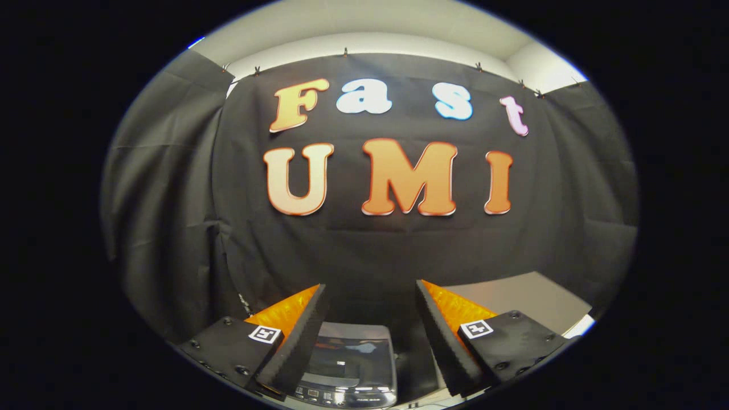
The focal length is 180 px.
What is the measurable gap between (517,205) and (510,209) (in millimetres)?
61

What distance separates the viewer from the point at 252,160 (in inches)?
27.92

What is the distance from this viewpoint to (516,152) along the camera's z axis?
2.091ft

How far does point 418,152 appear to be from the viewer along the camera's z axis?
2.172 ft

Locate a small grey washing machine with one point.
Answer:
(347,364)

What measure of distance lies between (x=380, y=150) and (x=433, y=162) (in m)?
0.212

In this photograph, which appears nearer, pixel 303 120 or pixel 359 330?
pixel 359 330

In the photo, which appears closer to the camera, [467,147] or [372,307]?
[467,147]

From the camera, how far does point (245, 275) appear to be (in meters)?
0.736

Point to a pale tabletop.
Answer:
(512, 299)

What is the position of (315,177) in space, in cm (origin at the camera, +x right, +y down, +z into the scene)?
(-21.6, -13.7, 69.6)

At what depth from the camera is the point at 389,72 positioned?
64.7cm

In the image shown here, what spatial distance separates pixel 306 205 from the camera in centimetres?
71.2

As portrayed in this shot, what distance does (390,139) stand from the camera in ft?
2.176

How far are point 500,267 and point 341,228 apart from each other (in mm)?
814

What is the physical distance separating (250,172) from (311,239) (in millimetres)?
469

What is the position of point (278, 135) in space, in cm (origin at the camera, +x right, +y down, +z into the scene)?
(-41.5, -37.9, 69.5)

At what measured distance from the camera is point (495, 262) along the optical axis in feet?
2.283
